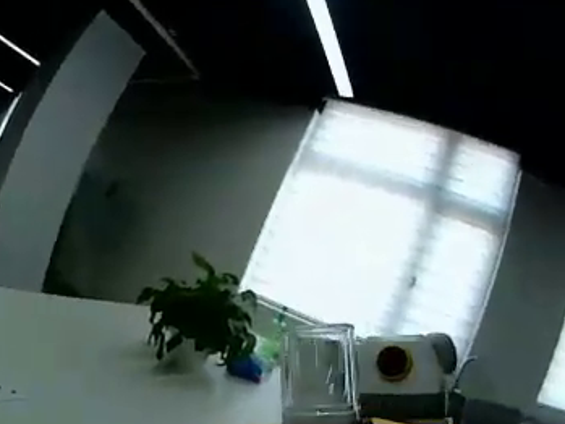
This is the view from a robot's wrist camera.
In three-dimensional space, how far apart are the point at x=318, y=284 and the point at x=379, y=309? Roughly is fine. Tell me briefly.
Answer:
Approximately 0.5 meters.
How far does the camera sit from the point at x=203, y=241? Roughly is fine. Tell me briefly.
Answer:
Depth: 2.8 meters.
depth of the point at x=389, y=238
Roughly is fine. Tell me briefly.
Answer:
2.4 meters or so.
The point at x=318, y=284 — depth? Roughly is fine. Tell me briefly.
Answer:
2.5 meters from the camera.
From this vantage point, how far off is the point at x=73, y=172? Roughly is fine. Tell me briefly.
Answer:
Looks like 2.7 meters.
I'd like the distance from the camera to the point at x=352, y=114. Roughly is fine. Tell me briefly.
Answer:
It's about 2.9 meters away.
